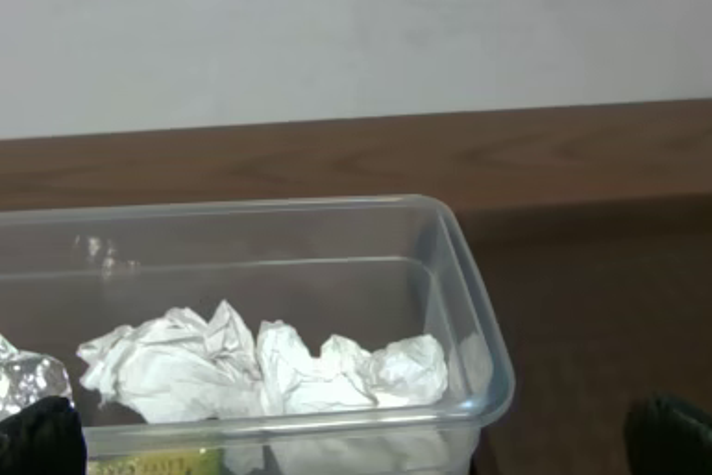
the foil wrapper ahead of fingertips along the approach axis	5.6 inches
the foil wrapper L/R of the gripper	Left
